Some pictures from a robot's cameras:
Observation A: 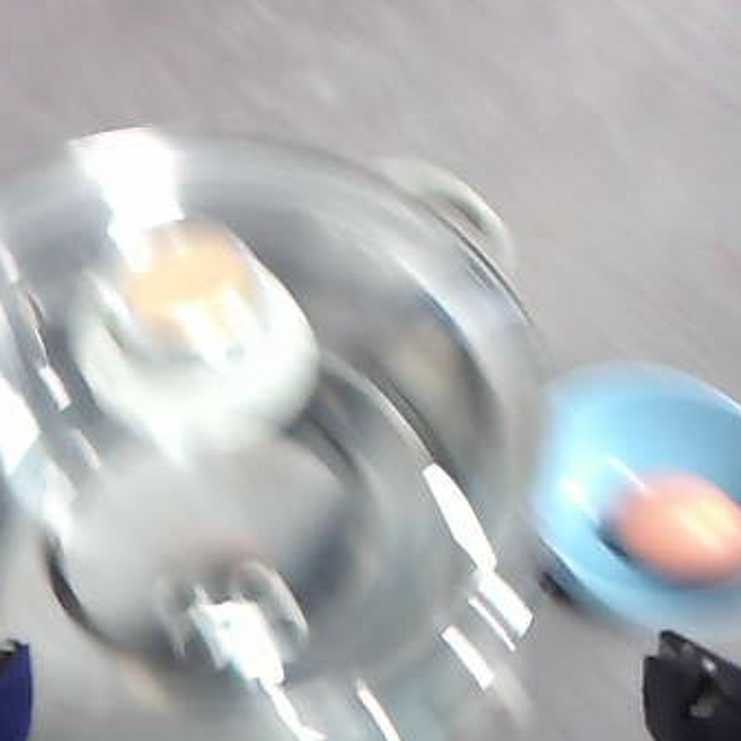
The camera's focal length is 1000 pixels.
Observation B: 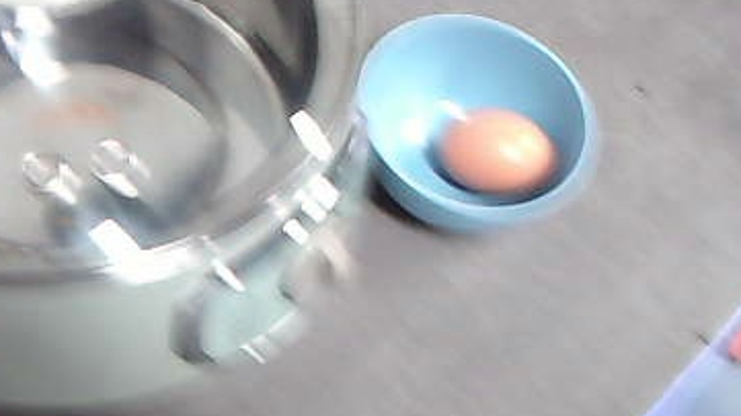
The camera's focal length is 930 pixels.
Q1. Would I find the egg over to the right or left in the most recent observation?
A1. right

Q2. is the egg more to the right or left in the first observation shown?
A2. right

